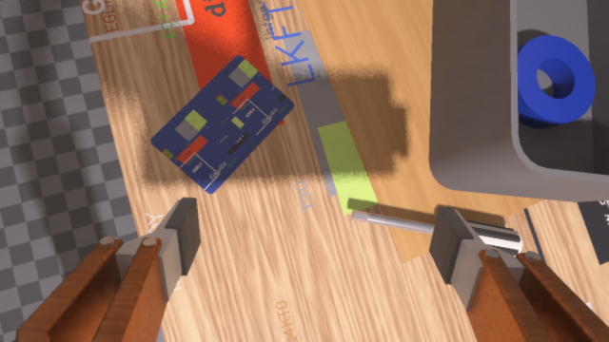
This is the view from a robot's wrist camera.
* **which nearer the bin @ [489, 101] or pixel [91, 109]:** the bin @ [489, 101]
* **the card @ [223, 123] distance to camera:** 249 mm
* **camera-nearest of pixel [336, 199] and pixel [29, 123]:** pixel [336, 199]
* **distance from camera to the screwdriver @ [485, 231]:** 247 mm
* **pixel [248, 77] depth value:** 256 mm
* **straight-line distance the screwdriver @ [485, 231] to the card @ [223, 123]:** 191 mm
